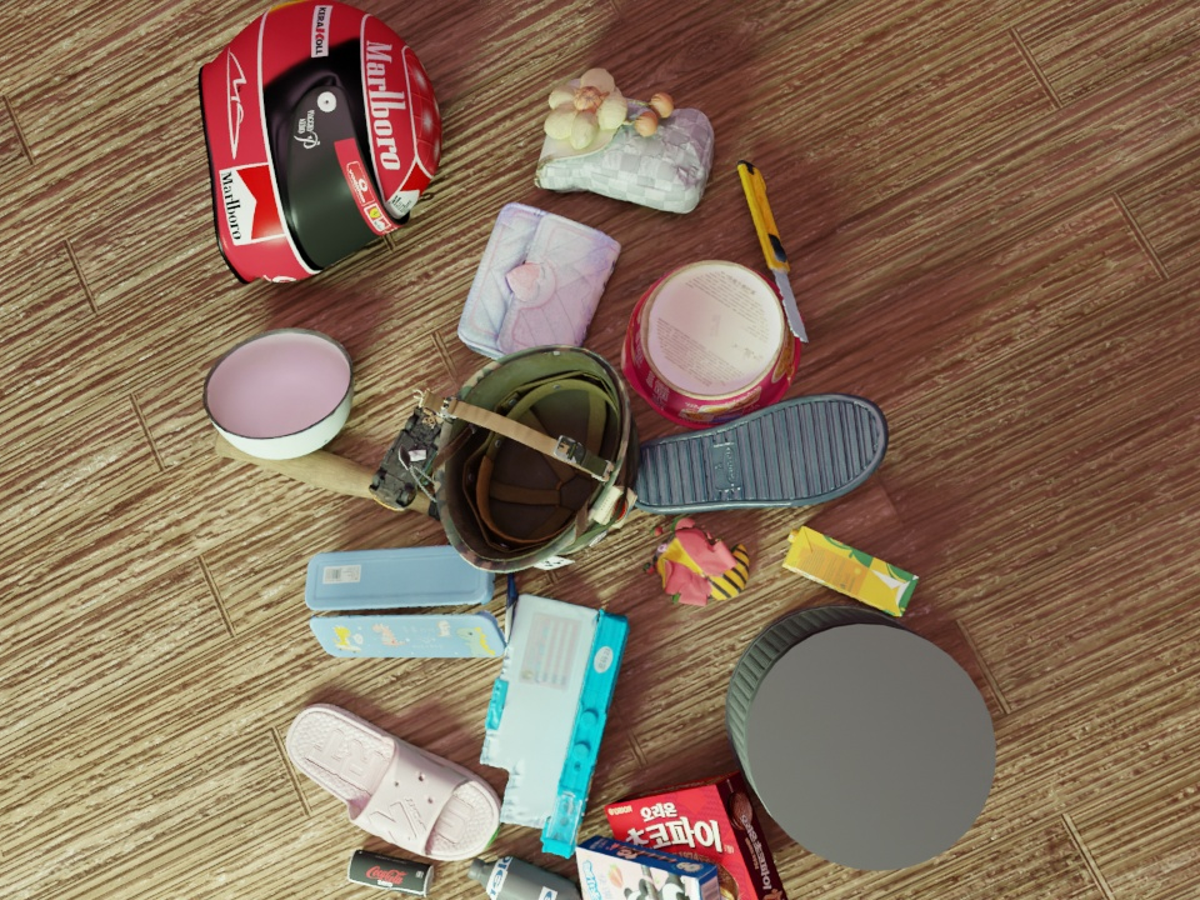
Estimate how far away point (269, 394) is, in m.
1.147
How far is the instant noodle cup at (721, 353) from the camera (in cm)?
113.5
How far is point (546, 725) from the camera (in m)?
1.056
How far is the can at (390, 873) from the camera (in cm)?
114.1
